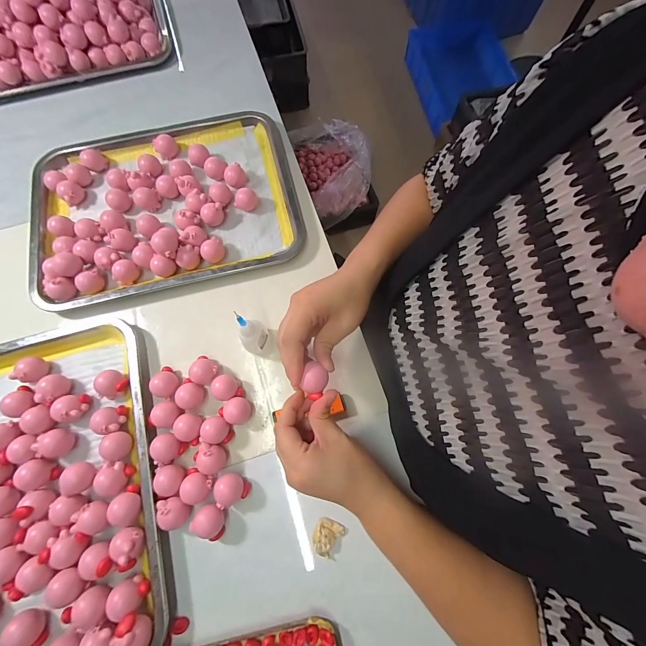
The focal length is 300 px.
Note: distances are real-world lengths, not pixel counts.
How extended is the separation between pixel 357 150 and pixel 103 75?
0.932m

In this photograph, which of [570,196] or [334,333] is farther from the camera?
[334,333]

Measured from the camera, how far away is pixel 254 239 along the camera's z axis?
42.2cm

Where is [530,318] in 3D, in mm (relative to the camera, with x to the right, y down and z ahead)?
(136, -3, 197)

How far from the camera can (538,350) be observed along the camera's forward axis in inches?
7.52

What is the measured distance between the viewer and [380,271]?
0.995 ft

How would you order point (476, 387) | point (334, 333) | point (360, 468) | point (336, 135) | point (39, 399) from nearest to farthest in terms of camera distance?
point (476, 387) → point (360, 468) → point (334, 333) → point (39, 399) → point (336, 135)

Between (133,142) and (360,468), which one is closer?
(360,468)

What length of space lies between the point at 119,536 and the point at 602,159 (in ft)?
1.612

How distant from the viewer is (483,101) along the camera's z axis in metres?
1.277

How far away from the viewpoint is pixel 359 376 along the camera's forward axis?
369mm

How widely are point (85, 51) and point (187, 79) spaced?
6.49 inches

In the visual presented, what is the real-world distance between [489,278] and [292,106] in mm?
1738

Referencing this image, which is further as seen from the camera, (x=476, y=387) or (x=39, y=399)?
(x=39, y=399)

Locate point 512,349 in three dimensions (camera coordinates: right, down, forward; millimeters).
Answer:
(127, 17, 201)

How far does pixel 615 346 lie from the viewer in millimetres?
158

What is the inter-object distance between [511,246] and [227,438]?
1.077 ft

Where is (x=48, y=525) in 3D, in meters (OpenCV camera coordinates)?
(-0.275, 0.203, 0.303)

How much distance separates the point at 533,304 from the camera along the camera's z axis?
0.195 metres

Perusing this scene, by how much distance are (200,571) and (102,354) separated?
0.893 ft

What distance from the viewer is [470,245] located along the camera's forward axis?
240 millimetres

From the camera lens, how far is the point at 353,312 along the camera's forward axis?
0.927ft

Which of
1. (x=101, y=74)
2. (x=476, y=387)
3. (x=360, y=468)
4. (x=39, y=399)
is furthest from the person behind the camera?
(x=101, y=74)
